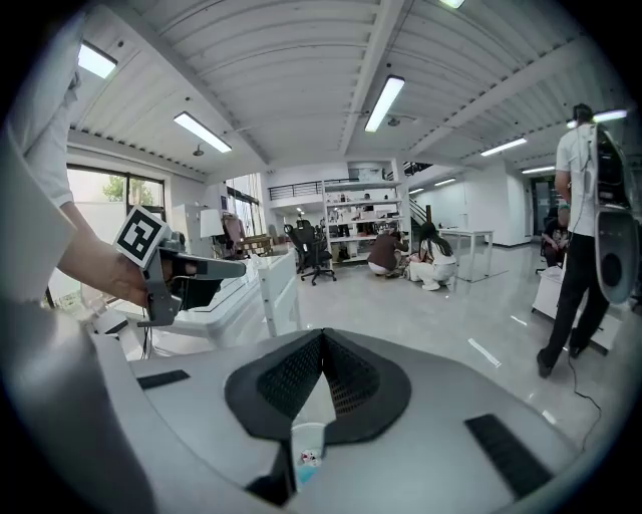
Q1. Pixel (336, 257) — depth in m?
A1. 3.34 metres

Q2. depth of pixel (337, 292)
Give it in m.
A2. 2.18 metres

Q3. i need the depth for pixel (395, 326)
Give it in m.
A3. 1.27 metres

Q4. Which one is deeper in the image, pixel (251, 153) or pixel (279, 157)?
A4. pixel (279, 157)

Q5. As seen in the photo, which lies farther from the camera: pixel (367, 305) or pixel (208, 204)?
A5. pixel (208, 204)

